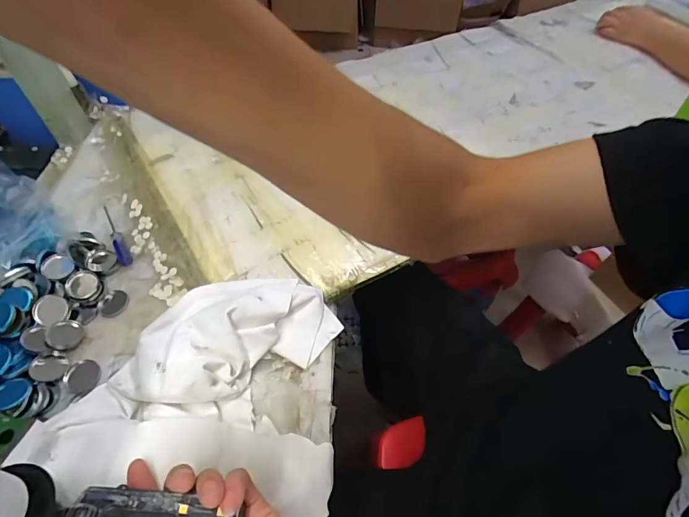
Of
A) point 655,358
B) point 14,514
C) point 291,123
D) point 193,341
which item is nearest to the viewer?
point 291,123

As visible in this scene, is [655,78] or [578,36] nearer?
[655,78]

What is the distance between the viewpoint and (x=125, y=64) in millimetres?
120

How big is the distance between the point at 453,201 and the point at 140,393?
0.31 meters

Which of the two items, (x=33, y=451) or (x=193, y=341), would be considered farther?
(x=193, y=341)

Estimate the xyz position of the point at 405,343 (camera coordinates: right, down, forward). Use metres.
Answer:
(0.123, 0.172, 0.792)

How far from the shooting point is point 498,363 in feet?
1.75

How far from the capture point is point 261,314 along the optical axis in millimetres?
377

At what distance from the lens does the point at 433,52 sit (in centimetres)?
71.3

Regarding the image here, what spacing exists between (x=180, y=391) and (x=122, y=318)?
0.459 ft

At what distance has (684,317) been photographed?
9.07 inches

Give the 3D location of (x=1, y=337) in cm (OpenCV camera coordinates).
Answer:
(-33.6, 7.8, 38.4)

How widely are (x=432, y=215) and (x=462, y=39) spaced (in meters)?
0.66

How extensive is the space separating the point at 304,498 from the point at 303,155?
28.1 cm

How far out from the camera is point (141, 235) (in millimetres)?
476

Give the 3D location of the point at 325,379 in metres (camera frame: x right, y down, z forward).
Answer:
(-0.018, 0.118, 0.381)

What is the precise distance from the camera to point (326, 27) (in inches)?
72.32

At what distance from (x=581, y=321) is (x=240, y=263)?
68.4cm

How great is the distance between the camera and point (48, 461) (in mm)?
291

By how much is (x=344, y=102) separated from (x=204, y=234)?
1.064 feet

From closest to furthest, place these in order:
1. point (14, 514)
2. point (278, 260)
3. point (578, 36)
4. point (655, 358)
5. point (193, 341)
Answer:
point (14, 514) → point (655, 358) → point (193, 341) → point (278, 260) → point (578, 36)

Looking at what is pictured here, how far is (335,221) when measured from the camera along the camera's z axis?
220 mm

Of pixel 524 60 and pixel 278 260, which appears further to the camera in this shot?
pixel 524 60
